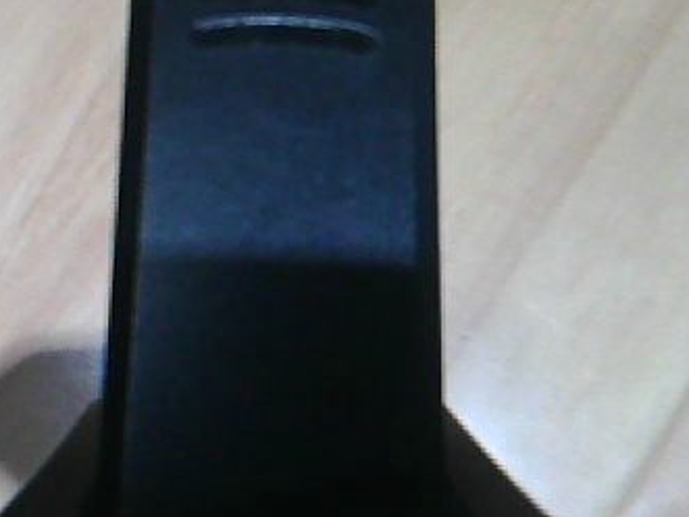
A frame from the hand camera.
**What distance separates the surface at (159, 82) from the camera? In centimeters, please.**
about 9.9 cm

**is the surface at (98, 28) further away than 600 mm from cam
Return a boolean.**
false

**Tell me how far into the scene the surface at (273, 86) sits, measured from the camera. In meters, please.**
about 0.100 m

